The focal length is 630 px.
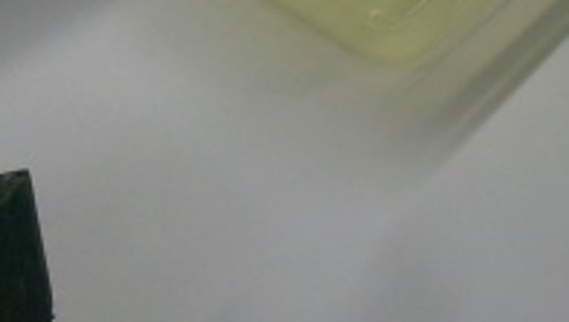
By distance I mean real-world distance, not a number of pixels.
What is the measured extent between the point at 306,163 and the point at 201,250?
39 mm

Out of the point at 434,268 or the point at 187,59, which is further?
the point at 187,59

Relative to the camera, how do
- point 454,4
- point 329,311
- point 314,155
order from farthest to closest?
point 454,4, point 314,155, point 329,311

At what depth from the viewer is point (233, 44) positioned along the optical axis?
200 mm

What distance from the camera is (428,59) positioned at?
0.204m

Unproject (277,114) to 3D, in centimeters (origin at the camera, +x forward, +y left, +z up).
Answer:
(18.3, 0.2, 1.3)

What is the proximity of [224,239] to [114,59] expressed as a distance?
0.072 m

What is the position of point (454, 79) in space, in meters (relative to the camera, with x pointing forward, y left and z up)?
(0.199, -0.053, 0.025)

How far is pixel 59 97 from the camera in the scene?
0.180m

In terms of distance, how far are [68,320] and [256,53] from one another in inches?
3.94

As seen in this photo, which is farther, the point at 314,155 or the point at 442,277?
the point at 314,155

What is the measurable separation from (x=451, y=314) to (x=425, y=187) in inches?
1.50

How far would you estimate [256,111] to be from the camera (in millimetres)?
183

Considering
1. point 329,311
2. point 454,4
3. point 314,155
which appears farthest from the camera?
point 454,4

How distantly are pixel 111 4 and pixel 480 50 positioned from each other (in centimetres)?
12.1

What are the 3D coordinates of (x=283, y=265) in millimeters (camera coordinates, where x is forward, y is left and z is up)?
(151, 0, -25)

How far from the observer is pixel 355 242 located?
0.517 feet

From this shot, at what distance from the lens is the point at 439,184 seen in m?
0.172

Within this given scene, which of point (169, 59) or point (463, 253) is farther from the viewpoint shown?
point (169, 59)

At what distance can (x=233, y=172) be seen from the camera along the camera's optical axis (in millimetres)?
168

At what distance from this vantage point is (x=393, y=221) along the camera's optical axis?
0.163 metres

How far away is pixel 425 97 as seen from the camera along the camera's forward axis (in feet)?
0.634

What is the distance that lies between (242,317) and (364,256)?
3.4cm
